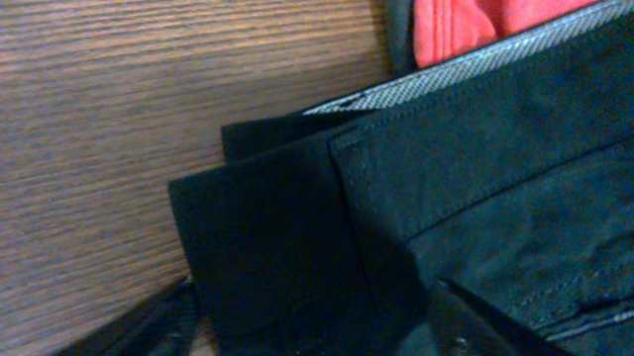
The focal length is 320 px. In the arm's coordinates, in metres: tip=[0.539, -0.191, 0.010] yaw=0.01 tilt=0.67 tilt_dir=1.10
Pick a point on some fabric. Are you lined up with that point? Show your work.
Fabric: pixel (459, 25)
Going straight down, the gripper lands at: (313, 294)
Offset right in the picture ~ 0.054 m
Offset up in the picture ~ 0.094 m
Picture right, in the arm's axes = (cos(yaw), sin(yaw)) = (cos(0.01), sin(0.01)) = (1.000, 0.010)
Picture up, in the arm's axes = (-sin(yaw), cos(yaw)) = (-0.010, 1.000)
Move = offset right * picture right + offset up * picture up = 0.054 * (1.000, 0.010) + 0.094 * (-0.010, 1.000) = (0.053, 0.095) m
New position = tip + move = (0.539, -0.191) + (0.053, 0.095) = (0.592, -0.096) m
Length of the move = sqrt(0.053**2 + 0.095**2) = 0.109 m
Lined up (within 0.02 m)? 0.109 >= 0.02, so no
